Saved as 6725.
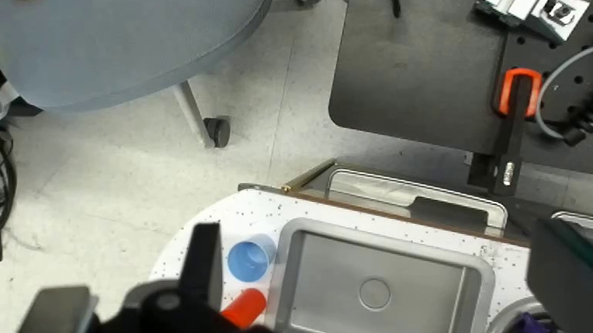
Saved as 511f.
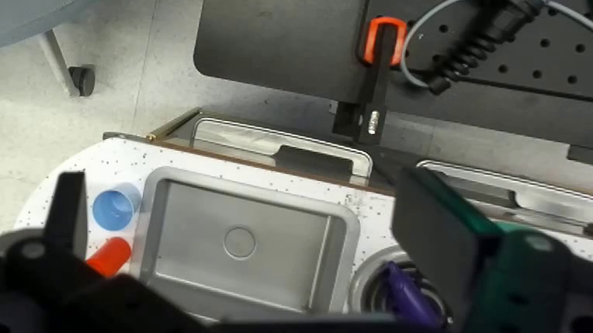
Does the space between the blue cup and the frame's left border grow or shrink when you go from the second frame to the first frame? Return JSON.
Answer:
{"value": "grow"}
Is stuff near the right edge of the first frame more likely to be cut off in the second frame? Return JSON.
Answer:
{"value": "no"}
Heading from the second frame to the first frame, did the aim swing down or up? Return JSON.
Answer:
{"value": "up"}
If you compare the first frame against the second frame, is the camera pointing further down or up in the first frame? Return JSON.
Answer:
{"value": "up"}
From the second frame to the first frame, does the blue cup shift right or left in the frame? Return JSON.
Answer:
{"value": "right"}
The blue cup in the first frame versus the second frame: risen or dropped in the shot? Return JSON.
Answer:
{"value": "dropped"}
